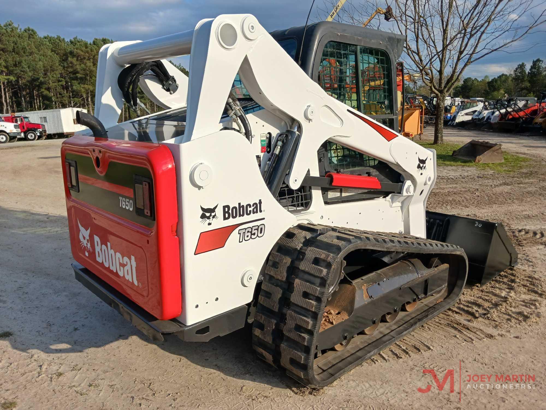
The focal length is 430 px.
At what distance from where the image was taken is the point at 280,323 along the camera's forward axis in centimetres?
265

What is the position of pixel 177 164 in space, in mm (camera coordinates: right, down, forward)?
(-504, -216, 2266)

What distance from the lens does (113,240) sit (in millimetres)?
2832

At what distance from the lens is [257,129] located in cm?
295

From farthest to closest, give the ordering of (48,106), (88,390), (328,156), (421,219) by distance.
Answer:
(48,106) → (421,219) → (328,156) → (88,390)

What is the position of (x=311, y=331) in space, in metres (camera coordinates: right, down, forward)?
(0.22, 0.74, 2.52)

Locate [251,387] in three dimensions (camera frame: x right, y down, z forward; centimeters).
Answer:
(-14, 121, 284)

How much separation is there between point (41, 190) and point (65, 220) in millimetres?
3223

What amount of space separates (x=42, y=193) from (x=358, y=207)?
8248 mm

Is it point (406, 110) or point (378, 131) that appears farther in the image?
point (406, 110)

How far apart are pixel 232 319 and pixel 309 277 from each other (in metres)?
0.56

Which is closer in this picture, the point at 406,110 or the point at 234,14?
the point at 234,14

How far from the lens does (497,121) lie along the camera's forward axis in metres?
25.4

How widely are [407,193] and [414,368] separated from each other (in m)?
1.57

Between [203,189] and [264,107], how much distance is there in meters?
0.86

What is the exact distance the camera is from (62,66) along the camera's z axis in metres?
54.4

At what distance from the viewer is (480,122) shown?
90.3 ft

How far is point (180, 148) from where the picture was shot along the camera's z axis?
224 centimetres

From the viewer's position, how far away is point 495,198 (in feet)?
27.9

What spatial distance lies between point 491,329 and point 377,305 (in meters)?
1.14

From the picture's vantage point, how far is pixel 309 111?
296 centimetres

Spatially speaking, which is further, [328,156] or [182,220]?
[328,156]

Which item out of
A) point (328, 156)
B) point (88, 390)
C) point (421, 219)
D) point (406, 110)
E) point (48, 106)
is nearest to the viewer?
point (88, 390)
